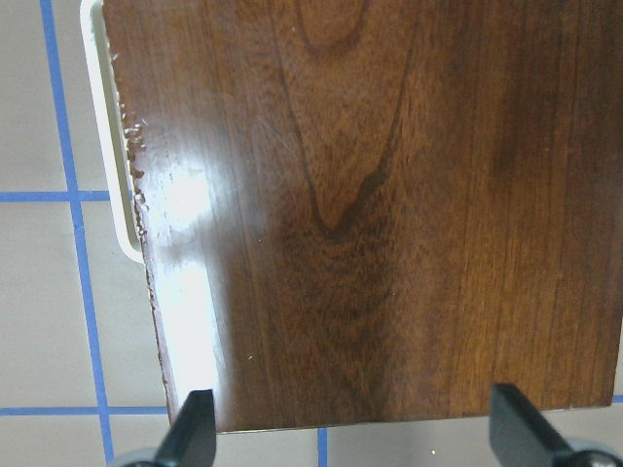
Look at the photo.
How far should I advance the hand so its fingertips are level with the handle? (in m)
roughly 0.117 meters

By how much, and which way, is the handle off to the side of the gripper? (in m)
left: 0.141 meters

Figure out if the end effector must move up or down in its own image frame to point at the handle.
up

